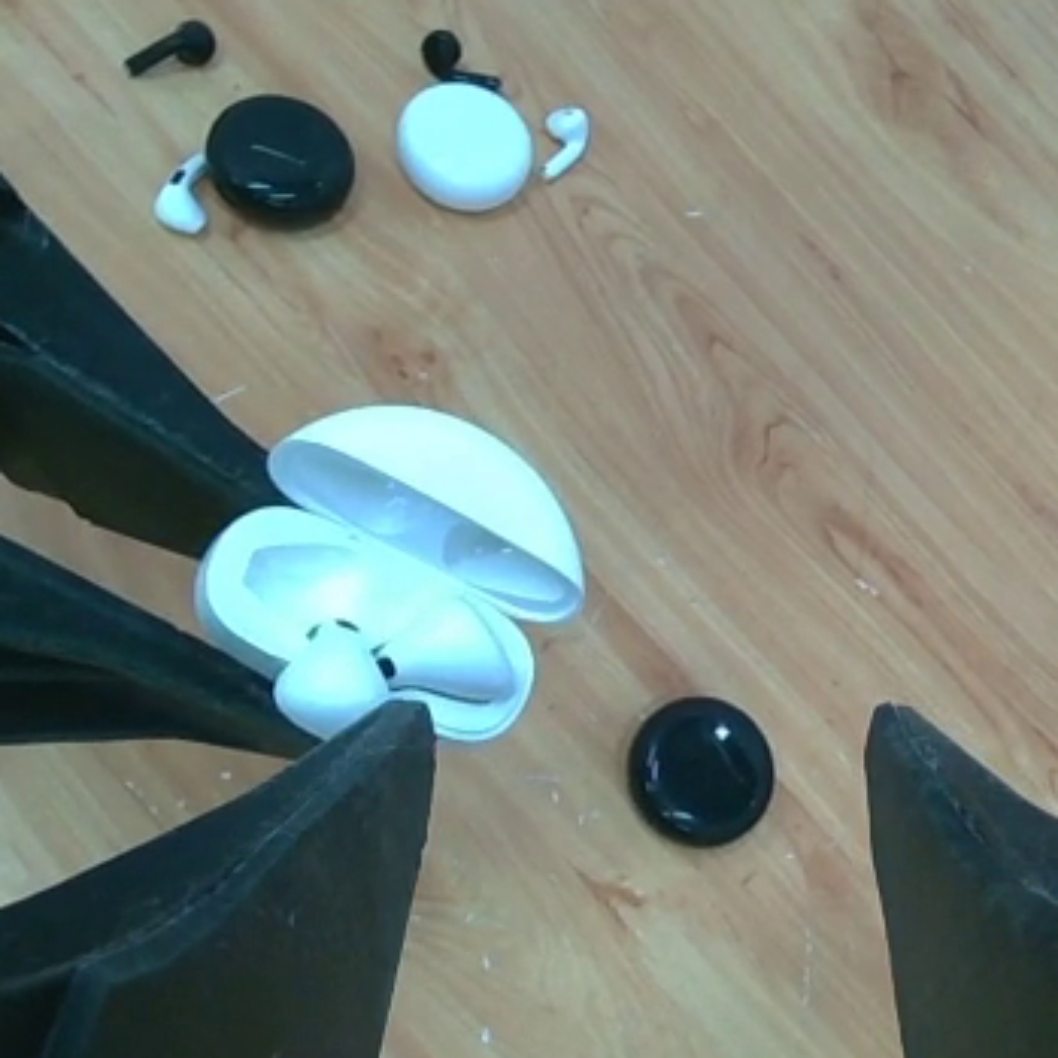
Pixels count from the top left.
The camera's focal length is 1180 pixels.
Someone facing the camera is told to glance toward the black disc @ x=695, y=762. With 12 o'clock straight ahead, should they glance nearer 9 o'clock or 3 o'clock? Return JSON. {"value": "9 o'clock"}
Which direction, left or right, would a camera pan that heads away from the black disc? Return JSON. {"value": "left"}
